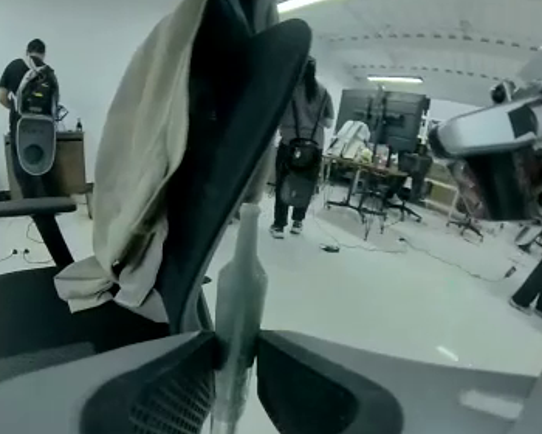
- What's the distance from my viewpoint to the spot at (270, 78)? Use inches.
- 9.3 inches.
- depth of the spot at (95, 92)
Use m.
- 1.911 meters.
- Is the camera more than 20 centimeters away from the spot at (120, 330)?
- Yes.
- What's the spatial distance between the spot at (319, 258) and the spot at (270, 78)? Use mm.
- 1730 millimeters.
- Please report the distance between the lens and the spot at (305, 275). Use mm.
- 1573 millimeters.
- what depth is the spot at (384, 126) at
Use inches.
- 109.2 inches.
